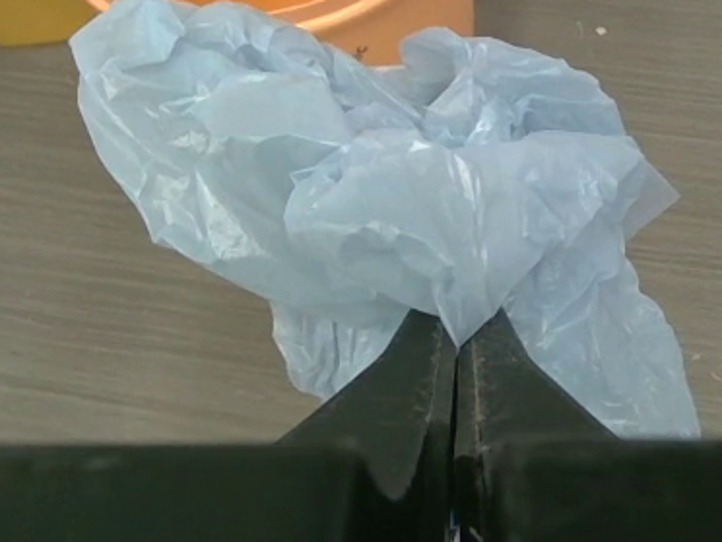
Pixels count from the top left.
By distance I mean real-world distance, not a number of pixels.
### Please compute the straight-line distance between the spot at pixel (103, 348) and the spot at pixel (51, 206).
5.1 in

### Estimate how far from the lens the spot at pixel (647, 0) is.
26.2 in

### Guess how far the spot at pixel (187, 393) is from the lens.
23.4 in

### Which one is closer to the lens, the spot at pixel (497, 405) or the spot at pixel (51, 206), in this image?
The spot at pixel (497, 405)

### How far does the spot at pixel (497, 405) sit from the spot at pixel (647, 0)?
26.0 in

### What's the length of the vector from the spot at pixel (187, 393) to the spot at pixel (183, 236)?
18.2 in

